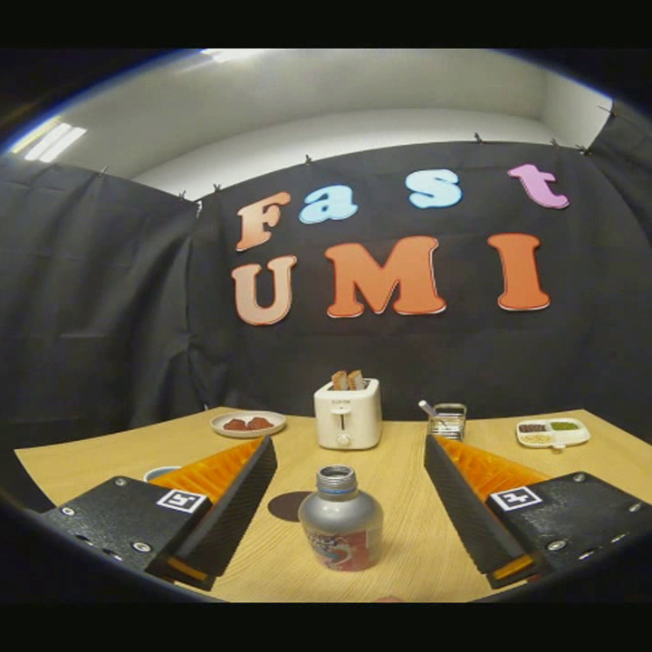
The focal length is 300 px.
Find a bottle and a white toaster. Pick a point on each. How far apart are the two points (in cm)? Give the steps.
Bottle: at (340, 510), depth ~ 18.9 cm
White toaster: at (348, 408), depth ~ 59.2 cm
Difference in the image plane ~ 2.2 cm
Depth difference = 59.2 - 18.9 = 40.3 cm
Total distance = sqrt(difference in the image plane**2 + depth difference**2) = sqrt(2.2**2 + 40.3**2) = 40.4 cm
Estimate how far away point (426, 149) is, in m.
0.82
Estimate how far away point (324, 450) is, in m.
0.62
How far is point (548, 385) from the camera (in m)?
0.74
